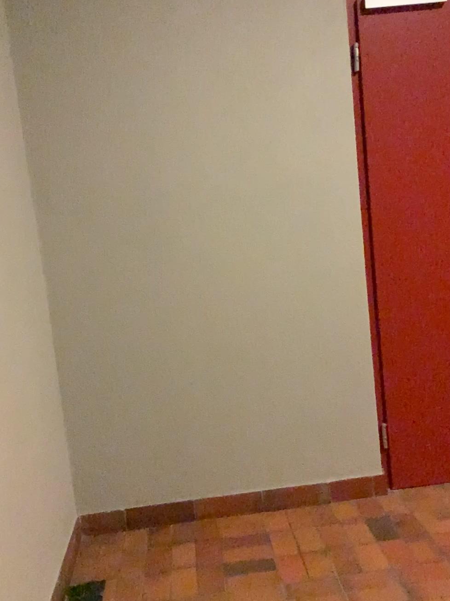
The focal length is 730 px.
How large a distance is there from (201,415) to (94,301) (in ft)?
2.21

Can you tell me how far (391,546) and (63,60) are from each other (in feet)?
7.55

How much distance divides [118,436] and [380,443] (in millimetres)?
1168

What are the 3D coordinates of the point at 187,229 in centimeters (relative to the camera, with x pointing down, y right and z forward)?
(-30, -16, 307)

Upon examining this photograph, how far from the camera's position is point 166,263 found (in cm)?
308

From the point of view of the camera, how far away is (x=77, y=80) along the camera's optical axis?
2943mm

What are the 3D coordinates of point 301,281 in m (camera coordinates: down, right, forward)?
(-0.08, 0.33, 3.13)

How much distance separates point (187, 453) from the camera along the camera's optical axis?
322cm

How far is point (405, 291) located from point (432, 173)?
1.71 feet

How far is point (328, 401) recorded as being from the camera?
322 centimetres

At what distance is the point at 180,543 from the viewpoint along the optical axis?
119 inches

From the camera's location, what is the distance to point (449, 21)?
3031mm

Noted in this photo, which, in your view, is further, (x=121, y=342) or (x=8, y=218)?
(x=121, y=342)

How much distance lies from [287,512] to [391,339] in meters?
0.88

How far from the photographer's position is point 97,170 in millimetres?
3004

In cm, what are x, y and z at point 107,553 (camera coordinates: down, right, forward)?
(102, -47, 299)

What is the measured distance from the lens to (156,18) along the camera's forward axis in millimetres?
2924

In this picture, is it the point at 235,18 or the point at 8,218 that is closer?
the point at 8,218

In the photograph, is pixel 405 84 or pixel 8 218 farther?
pixel 405 84

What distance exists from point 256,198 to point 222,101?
42 cm

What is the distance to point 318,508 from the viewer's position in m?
3.19
